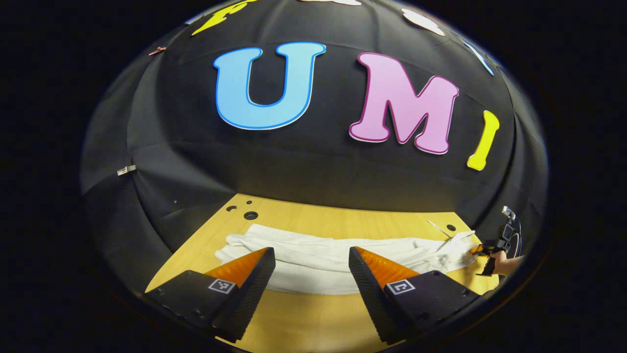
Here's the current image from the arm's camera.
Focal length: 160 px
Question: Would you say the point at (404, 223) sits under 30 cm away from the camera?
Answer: No

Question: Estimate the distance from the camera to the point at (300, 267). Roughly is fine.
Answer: 34 cm

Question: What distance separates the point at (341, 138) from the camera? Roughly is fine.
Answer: 41 cm

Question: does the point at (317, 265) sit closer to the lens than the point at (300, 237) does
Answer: Yes

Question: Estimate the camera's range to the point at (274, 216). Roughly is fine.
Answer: 55 cm

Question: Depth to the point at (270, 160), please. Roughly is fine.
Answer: 49 cm

